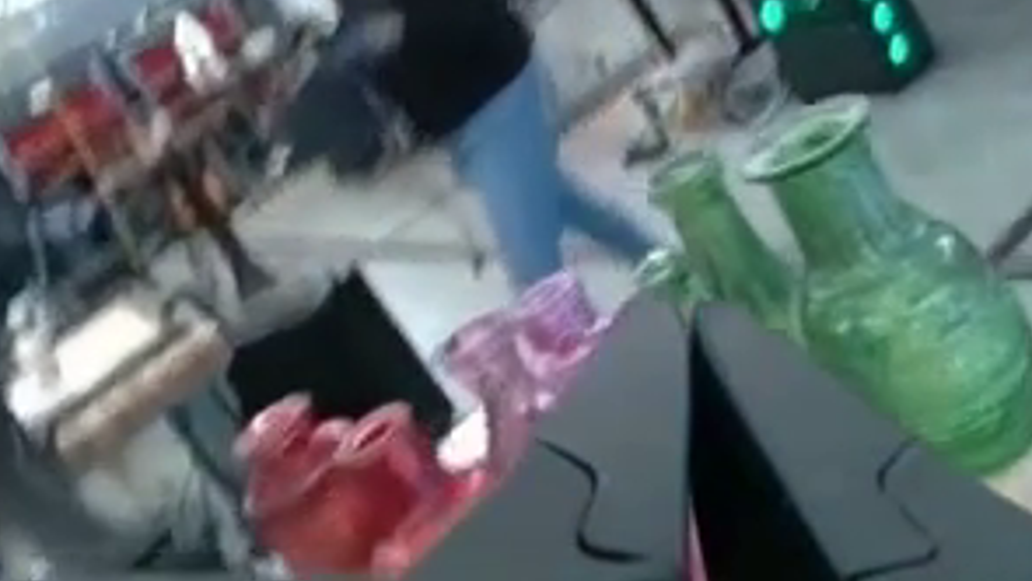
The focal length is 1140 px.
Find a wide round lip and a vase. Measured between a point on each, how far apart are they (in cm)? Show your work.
Wide round lip: at (799, 141), depth ≈ 39.2 cm
Vase: at (907, 313), depth ≈ 37.7 cm
Offset in the image plane ≈ 6.6 cm
Depth offset = 39.2 - 37.7 = 1.5 cm
Total distance = √(offset in the image plane² + depth offset²) = √(6.6² + 1.5²) = 6.8 cm
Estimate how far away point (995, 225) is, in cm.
259.3
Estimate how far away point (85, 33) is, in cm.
462.1
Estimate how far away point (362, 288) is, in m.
3.057
